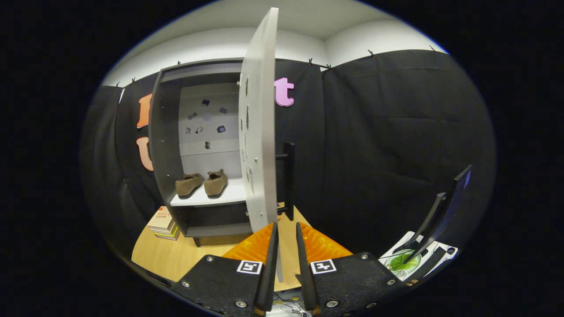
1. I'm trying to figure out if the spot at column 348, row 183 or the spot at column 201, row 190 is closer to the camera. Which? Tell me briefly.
The spot at column 201, row 190, it seems.
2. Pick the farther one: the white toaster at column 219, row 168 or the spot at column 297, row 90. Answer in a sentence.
I'd need a view that shows the white toaster, and this one doesn't.
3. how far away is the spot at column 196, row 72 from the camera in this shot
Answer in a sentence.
It's 34.9 centimeters away.
